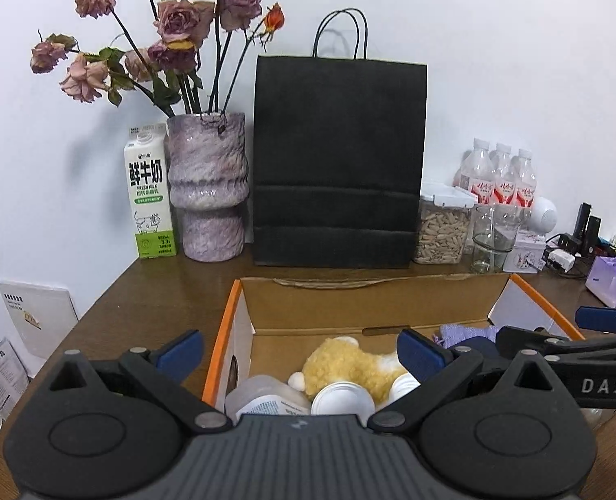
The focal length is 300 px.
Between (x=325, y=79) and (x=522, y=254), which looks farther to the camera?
(x=522, y=254)

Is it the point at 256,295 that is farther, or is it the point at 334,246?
the point at 334,246

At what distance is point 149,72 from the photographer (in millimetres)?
361

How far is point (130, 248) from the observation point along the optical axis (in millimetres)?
606

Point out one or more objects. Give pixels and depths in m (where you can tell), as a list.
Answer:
- seed jar (442, 228): 0.474 m
- milk carton (151, 192): 0.458 m
- black paper bag (338, 163): 0.434 m
- yellow plush toy (348, 367): 0.210 m
- open cardboard box (369, 306): 0.323 m
- glass (493, 239)

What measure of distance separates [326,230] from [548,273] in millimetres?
469

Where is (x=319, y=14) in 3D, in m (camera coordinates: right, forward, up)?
(0.023, 0.426, 0.424)

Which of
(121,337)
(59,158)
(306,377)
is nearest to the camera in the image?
(306,377)

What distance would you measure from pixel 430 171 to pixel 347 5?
1.184 feet

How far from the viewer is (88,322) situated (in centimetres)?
31.9

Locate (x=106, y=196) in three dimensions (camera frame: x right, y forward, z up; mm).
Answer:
(-443, 556, 121)

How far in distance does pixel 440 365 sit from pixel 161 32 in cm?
40.9

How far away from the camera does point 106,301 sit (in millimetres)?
367

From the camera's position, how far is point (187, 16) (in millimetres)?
257

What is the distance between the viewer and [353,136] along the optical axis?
0.42 m

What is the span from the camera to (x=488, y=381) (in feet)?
0.26

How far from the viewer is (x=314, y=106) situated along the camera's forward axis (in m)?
0.41

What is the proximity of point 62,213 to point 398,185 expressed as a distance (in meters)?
0.75
